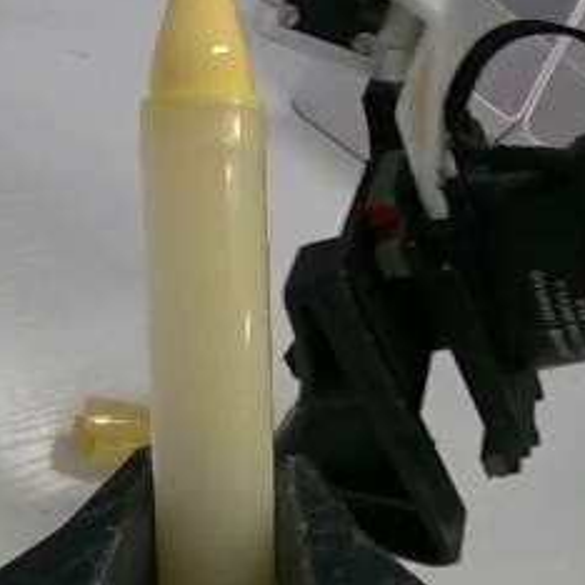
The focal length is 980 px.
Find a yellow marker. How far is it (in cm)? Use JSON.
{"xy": [201, 111], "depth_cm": 10.8}
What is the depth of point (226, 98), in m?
0.109
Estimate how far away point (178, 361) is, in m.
0.111
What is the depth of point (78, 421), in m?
0.343
